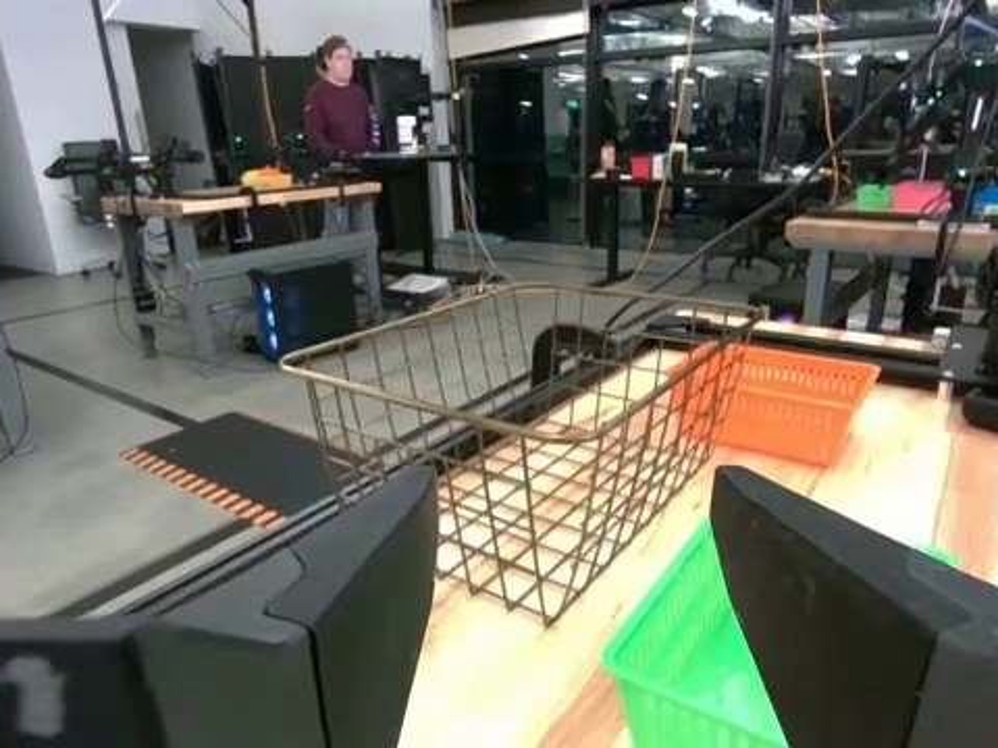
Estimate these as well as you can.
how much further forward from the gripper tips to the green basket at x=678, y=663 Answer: It's 152 mm.
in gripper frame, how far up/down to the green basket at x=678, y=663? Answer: Move the gripper 176 mm down.
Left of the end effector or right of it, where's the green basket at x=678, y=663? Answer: My answer: right.
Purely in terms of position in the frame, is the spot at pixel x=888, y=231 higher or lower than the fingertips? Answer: The spot at pixel x=888, y=231 is higher in the frame.
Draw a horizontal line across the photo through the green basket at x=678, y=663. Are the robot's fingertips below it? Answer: No.
